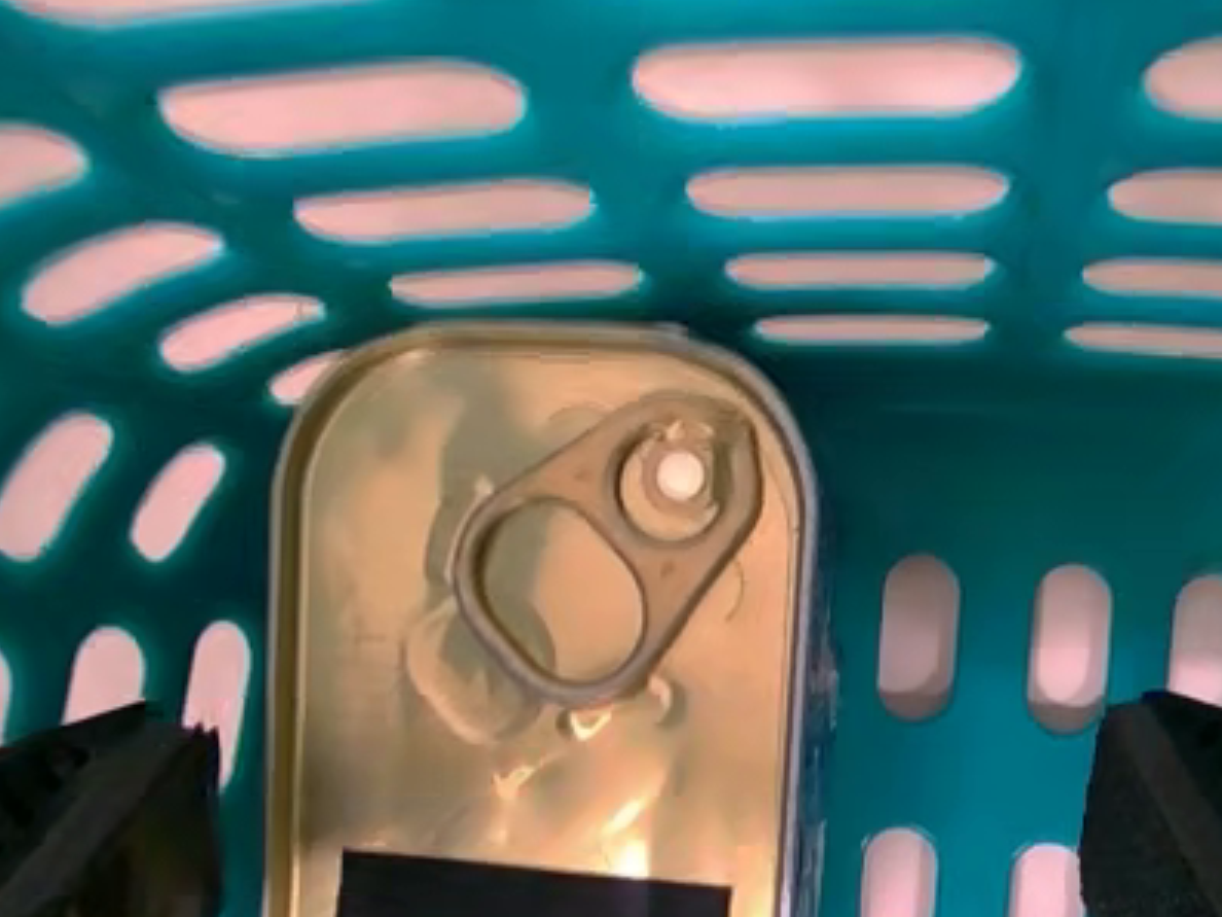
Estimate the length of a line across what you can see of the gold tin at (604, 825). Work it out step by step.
Physical size ~ 5.6 cm
Endpoints: (270, 817), (798, 831)
Apparent size = sqrt((798 - 270)**2 + (831 - 817)**2) = 528 px
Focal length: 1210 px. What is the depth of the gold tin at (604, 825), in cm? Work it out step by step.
Depth = focal length * physical size / apparent size = 1210 * 5.6 / 528 = 12.8 cm
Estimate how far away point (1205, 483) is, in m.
0.157
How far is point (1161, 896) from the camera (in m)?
0.098
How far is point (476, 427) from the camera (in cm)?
12.2
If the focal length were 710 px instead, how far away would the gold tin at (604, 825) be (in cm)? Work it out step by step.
Depth = focal length * physical size / apparent size = 710 * 5.6 / 528 = 7.5 cm
